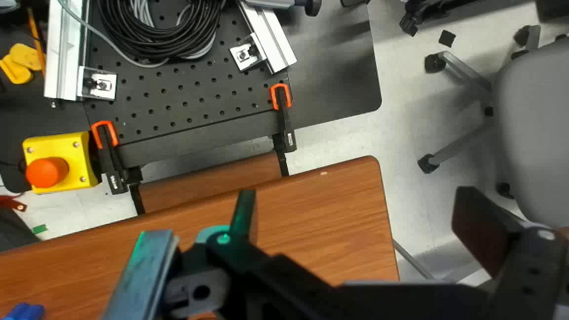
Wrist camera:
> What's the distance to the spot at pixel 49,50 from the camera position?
49.2 cm
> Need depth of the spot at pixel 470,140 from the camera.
133.5 cm
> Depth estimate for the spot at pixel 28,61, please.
51.3 cm
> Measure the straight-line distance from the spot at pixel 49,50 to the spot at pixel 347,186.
46.1 cm
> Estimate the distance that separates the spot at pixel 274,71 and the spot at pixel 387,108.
93.7 cm
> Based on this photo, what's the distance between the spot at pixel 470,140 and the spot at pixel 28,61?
133.3 cm
